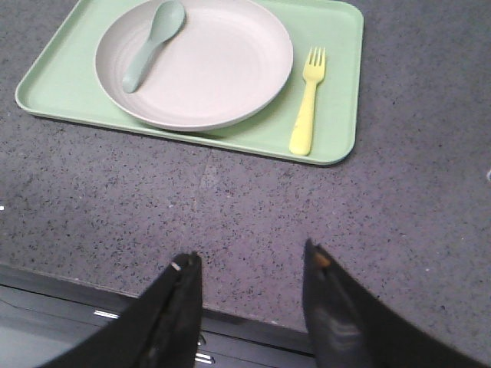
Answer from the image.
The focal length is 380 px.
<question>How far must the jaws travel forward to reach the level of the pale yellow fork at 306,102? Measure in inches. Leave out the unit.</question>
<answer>13</answer>
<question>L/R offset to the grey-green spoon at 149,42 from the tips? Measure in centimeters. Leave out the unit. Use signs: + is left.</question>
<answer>12</answer>
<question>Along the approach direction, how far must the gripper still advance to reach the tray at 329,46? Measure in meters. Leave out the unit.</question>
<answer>0.41</answer>
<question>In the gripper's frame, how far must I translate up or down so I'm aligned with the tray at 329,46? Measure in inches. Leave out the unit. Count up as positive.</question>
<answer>2</answer>
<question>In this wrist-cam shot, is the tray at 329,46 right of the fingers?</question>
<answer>yes</answer>
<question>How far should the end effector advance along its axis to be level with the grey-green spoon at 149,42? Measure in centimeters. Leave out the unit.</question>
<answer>40</answer>
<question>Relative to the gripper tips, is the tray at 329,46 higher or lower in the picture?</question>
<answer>higher</answer>
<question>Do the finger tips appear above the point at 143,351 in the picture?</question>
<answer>yes</answer>
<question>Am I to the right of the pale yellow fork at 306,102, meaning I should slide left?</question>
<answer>no</answer>
